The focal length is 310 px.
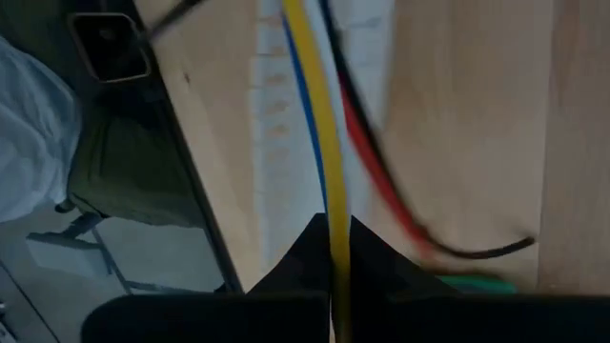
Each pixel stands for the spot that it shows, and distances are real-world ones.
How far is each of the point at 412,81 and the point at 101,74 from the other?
19.5 centimetres

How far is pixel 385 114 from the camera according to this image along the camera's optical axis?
0.187 metres

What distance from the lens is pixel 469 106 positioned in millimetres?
167

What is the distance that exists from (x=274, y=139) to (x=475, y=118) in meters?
0.128

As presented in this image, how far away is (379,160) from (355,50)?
69mm

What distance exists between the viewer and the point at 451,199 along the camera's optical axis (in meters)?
0.192

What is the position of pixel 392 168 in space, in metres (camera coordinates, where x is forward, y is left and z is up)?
(0.199, -0.054, 0.004)

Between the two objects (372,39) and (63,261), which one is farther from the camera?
(63,261)

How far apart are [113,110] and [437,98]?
2.243 feet

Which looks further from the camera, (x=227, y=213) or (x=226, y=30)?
(x=227, y=213)

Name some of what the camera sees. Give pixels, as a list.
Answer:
- yellow wire (330,163)

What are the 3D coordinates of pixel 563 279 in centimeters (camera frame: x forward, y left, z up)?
(18.4, -15.4, -6.3)

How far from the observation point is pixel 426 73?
0.169m

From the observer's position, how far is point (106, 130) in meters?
0.624

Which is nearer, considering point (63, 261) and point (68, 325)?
point (63, 261)

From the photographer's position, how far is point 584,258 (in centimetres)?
17.5

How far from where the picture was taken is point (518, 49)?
14.8 cm

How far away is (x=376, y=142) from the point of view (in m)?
0.196
